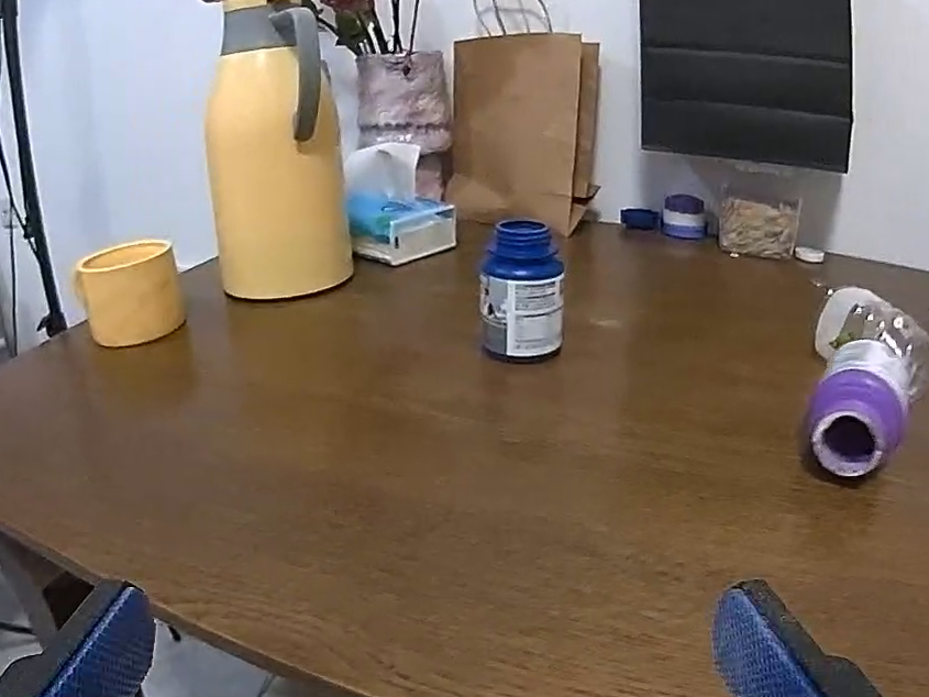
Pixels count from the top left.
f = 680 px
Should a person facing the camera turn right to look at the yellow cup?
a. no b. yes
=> b. yes
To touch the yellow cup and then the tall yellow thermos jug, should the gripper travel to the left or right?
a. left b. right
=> b. right
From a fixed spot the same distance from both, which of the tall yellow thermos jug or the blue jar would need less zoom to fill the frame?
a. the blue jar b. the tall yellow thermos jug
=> b. the tall yellow thermos jug
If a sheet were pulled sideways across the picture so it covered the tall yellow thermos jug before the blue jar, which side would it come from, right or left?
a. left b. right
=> a. left
